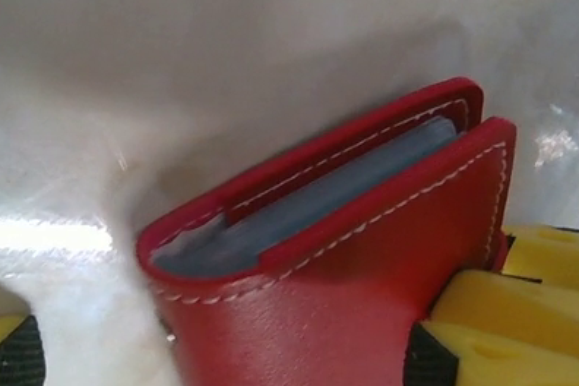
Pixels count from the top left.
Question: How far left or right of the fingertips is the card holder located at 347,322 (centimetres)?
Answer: Around 2.2 centimetres to the right.

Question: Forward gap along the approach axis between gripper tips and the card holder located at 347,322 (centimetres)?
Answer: Approx. 1.0 centimetres.

